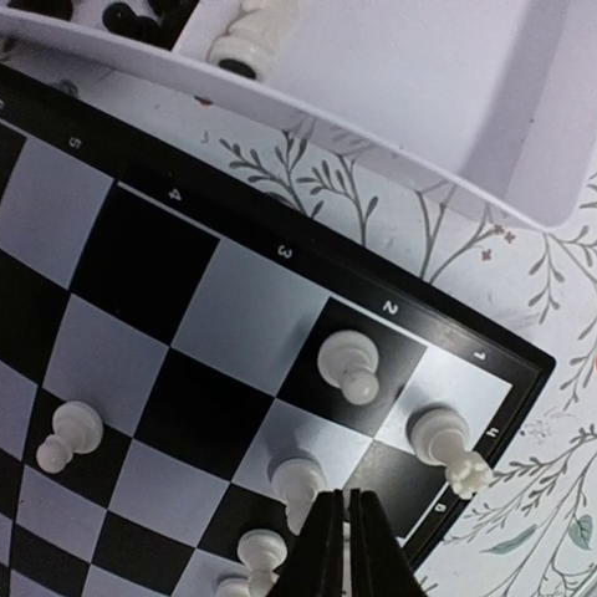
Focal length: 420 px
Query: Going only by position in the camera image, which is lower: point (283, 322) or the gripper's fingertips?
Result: the gripper's fingertips
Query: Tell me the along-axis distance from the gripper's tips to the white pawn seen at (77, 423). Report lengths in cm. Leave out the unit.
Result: 1
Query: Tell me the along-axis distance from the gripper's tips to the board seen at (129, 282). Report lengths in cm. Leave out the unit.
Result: 3
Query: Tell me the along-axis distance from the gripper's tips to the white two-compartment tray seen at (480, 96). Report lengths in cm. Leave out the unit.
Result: 7
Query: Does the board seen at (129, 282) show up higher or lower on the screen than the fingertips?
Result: higher
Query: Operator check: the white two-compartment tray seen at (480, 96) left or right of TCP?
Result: right
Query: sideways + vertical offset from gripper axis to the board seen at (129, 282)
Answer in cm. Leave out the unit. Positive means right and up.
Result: (-6, 5)
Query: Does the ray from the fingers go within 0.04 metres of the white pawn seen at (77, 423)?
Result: no
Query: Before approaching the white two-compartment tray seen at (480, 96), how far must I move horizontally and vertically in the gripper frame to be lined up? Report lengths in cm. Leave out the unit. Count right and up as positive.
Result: (4, 9)
